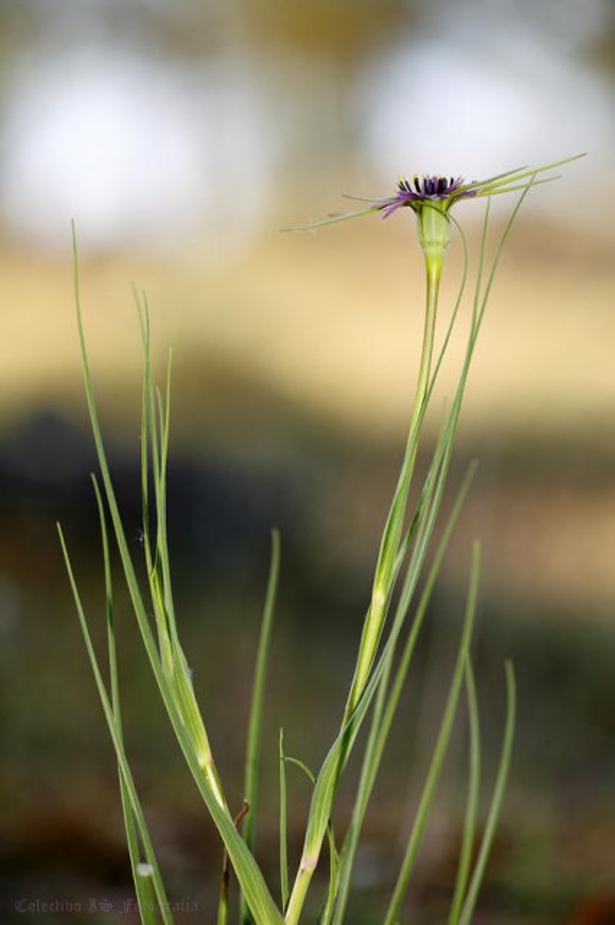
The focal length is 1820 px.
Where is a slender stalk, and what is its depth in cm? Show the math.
Pixel: (400, 495)
Edges: (344, 720), (439, 256)
Span in pixels = √((439 - 344)² + (720 - 256)²) = 474 px
True span ≈ 11.1 cm
Depth = focal length × true span / span in pixels = 1820 × 11.1 / 474 = 42.6 cm
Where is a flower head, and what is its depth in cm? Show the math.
Pixel: (445, 192)
Edges: (298, 227), (583, 155)
Span in pixels = √((583 - 298)² + (227 - 155)²) = 294 px
True span ≈ 7.0 cm
Depth = focal length × true span / span in pixels = 1820 × 7.0 / 294 = 43.3 cm
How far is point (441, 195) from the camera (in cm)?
43.2
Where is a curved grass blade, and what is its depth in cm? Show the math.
Pixel: (114, 706)
Edges: (93, 476), (145, 922)
Span in pixels = √((145 - 93)² + (922 - 476)²) = 449 px
True span ≈ 11.2 cm
Depth = focal length × true span / span in pixels = 1820 × 11.2 / 449 = 45.4 cm
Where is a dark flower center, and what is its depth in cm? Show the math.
Pixel: (429, 187)
Edges: (399, 187), (461, 184)
Span in pixels = √((461 - 399)² + (187 - 184)²) = 62 px
True span ≈ 1.5 cm
Depth = focal length × true span / span in pixels = 1820 × 1.5 / 62 = 44.0 cm
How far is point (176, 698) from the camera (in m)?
0.443
